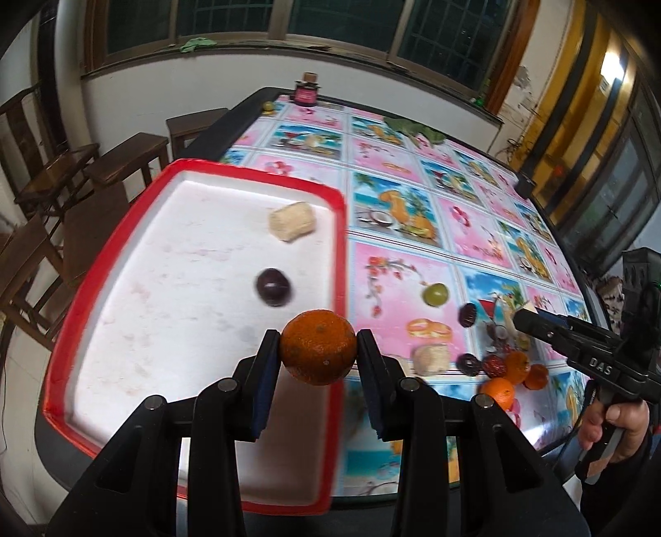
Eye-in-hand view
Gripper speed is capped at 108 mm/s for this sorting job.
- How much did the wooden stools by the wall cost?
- I can't tell their price from a photo.
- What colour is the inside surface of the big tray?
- Mostly white.
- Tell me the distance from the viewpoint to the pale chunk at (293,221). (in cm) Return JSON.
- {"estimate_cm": 23.3}
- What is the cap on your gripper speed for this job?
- My gripper speed is capped at 108 mm/s.
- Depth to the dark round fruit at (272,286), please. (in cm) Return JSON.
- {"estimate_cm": 19.0}
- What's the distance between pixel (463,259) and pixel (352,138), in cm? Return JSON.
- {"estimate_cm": 32.0}
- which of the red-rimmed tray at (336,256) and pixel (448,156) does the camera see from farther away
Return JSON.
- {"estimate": "pixel (448,156)"}
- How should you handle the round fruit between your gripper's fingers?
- Hold it with a light, steady grip so that it doesn't get squashed or slip out.
